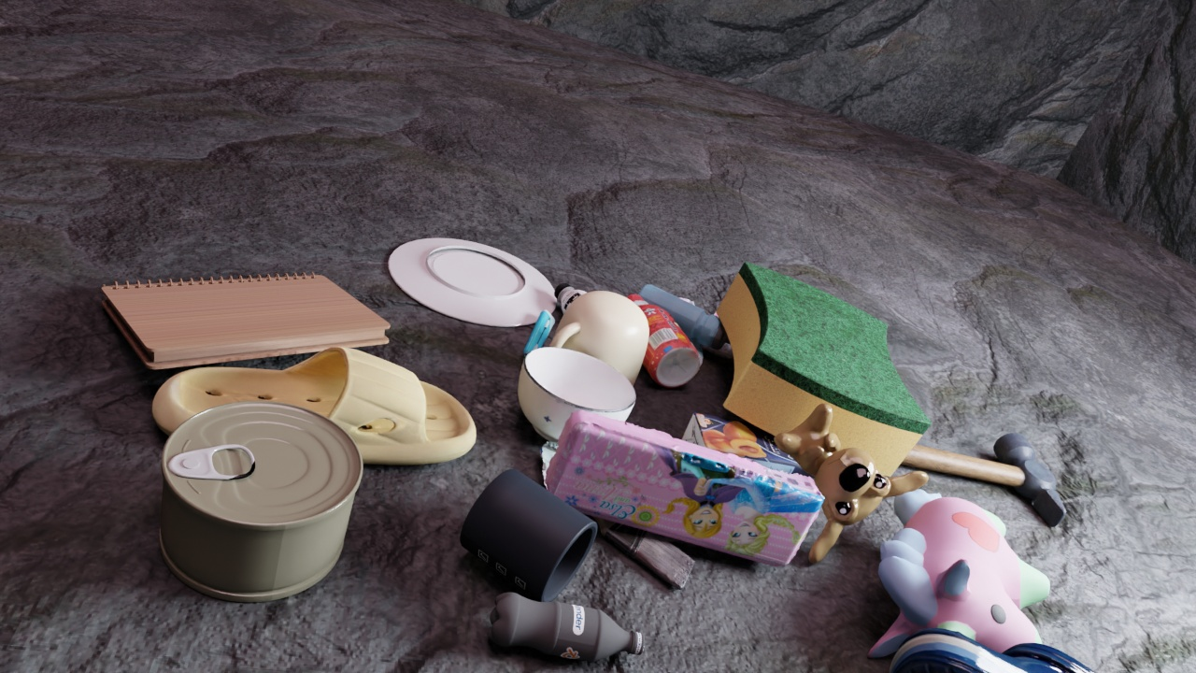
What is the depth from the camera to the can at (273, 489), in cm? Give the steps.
Opposite edges: (161, 494), (357, 493)
Physical size across the view ≈ 13.7 cm
Apparent size = √((357 - 161)² + (494 - 493)²) = 196 px
Focal length ≈ 860 px
Distance from the camera = focal length · physical size / apparent size = 860 · 13.7 / 196 = 60.1 cm
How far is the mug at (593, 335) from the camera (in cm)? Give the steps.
Opposite edges: (563, 310), (647, 349)
Physical size across the view ≈ 9.7 cm
Apparent size = √((647 - 563)² + (349 - 310)²) = 93 px
Distance from the camera = focal length · physical size / apparent size = 860 · 9.7 / 93 = 89.7 cm
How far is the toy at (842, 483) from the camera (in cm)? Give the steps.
Opposite edges: (808, 560), (927, 474)
Physical size across the view ≈ 13.4 cm
Apparent size = √((927 - 808)² + (560 - 474)²) = 147 px
Distance from the camera = focal length · physical size / apparent size = 860 · 13.4 / 147 = 78.4 cm
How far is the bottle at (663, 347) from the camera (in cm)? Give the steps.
Opposite edges: (628, 295), (693, 378)
Physical size across the view ≈ 12.3 cm
Apparent size = √((693 - 628)² + (378 - 295)²) = 105 px
Distance from the camera = focal length · physical size / apparent size = 860 · 12.3 / 105 = 100.7 cm
